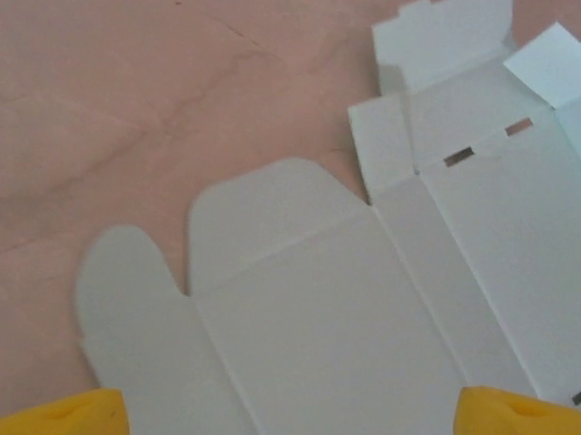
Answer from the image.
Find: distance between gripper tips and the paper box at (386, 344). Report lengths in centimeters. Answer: 12.8 cm
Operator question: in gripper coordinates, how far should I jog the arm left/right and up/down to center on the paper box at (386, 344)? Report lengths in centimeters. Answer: right 4.5 cm / down 6.4 cm
